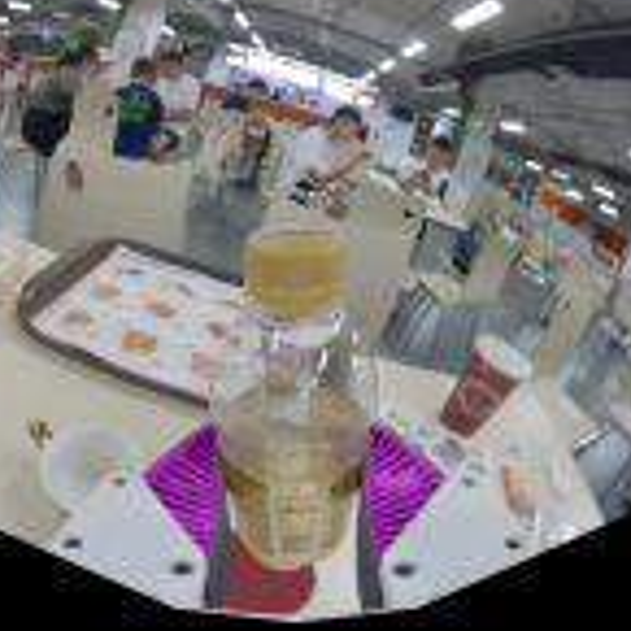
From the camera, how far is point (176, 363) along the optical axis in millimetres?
404

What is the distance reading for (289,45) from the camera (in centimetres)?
573.2

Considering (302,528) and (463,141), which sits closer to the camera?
(302,528)

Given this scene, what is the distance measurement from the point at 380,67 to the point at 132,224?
7.03 meters

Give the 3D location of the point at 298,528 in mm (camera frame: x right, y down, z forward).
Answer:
(-5, 73, 115)

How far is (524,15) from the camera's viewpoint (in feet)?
9.36

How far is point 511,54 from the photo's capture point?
11.605 feet

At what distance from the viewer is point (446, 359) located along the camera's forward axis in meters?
2.37

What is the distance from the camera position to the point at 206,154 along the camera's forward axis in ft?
7.70

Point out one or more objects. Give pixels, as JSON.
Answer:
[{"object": "clear plastic bottle", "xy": [293, 402]}]

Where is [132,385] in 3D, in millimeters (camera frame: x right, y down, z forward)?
(-188, 76, 358)

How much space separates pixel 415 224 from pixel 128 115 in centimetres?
169.3

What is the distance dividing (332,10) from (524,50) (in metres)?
3.35

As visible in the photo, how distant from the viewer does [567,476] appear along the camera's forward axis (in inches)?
17.71

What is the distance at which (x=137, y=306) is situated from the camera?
1.502ft

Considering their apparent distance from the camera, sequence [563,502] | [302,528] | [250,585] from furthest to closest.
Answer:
[563,502] → [250,585] → [302,528]

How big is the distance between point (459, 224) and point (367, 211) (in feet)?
2.52

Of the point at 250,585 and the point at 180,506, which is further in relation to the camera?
the point at 250,585
